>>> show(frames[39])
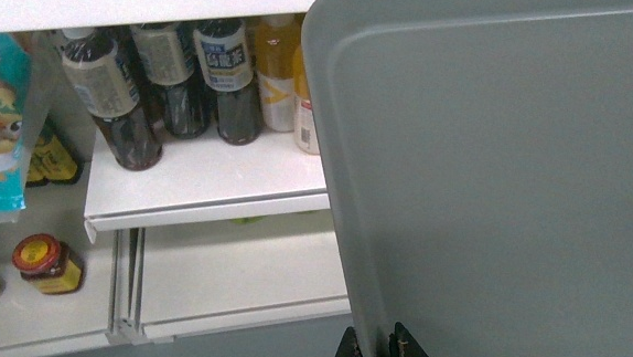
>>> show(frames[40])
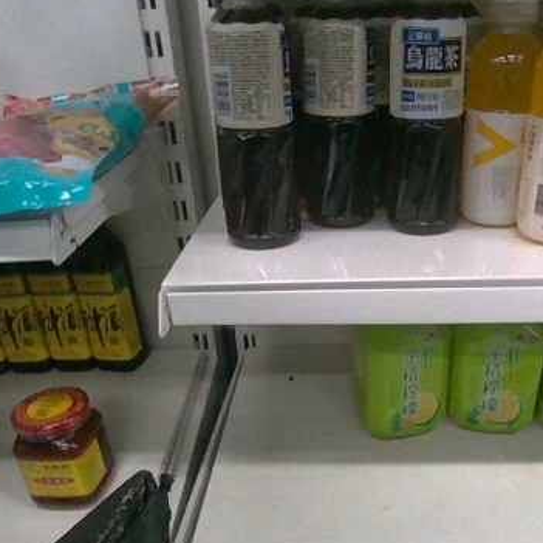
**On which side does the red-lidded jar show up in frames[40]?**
left

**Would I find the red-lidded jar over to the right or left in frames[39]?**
left

